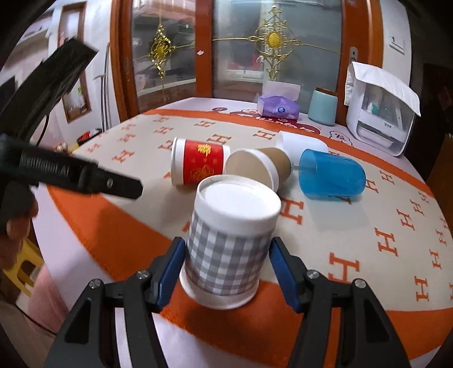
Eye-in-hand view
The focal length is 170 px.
If a grayscale depth render shows close things white and distant things black, which would be blacker, the teal canister or the blue plastic cup at x=324, y=174? -> The teal canister.
If a torch held at the camera lights two identical objects, which ends up lit more strongly, the blue plastic cup at x=324, y=174 or the teal canister? -> The blue plastic cup.
If x-coordinates increased from the right edge toward the left edge, would the teal canister have a lower x-coordinate than the red cup at x=195, y=161? -> Yes.
If the camera image were flipped horizontally, on which side of the blue plastic cup at x=324, y=174 would the red cup at x=195, y=161 appear, left or right? -> Right.
In standard image coordinates, where y grows downward, which of the teal canister or the red cup at x=195, y=161 has the smaller y value? -> The teal canister.
